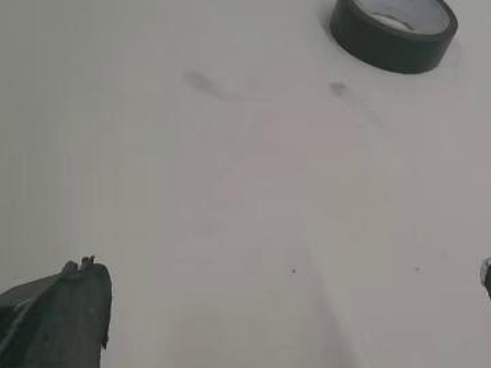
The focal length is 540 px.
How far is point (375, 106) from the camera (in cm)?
20.9
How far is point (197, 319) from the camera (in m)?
0.135
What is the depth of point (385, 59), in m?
0.227
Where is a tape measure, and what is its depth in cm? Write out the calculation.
Location: (389, 33)
Edges: (337, 1), (447, 45)
Apparent size = sqrt((447 - 337)^2 + (45 - 1)^2) = 118 px
Real size ≈ 5.1 cm
Distance = focal length * real size / apparent size = 540 * 5.1 / 118 = 23.3 cm
